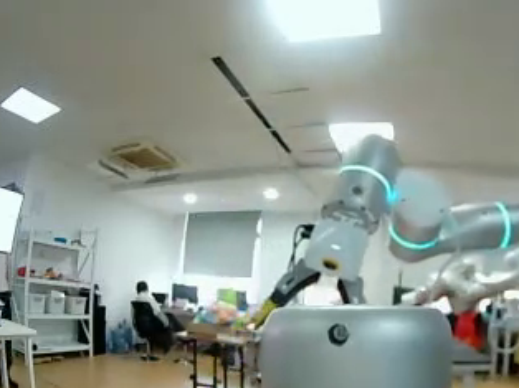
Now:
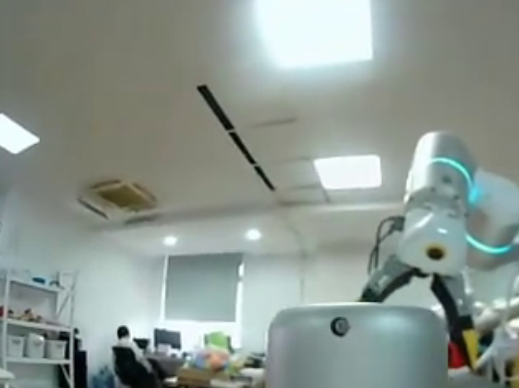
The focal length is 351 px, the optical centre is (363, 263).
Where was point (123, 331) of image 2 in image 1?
[142, 286]
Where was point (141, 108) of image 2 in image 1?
[158, 78]
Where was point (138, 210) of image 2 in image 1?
[158, 170]
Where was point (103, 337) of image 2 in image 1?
[122, 292]
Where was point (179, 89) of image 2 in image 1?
[194, 61]
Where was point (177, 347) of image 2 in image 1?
[194, 301]
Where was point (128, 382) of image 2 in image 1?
[145, 335]
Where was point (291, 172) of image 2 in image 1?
[307, 136]
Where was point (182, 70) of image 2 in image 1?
[196, 43]
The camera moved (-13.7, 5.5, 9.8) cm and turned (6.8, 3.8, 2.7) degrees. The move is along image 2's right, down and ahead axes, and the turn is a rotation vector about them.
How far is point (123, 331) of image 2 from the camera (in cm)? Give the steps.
In image 1: (142, 286)
Lens distortion: too large to triangulate
Depth ≈ 410.4 cm
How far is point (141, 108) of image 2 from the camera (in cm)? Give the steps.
In image 1: (158, 78)
Lens distortion: too large to triangulate
Depth ≈ 206.4 cm
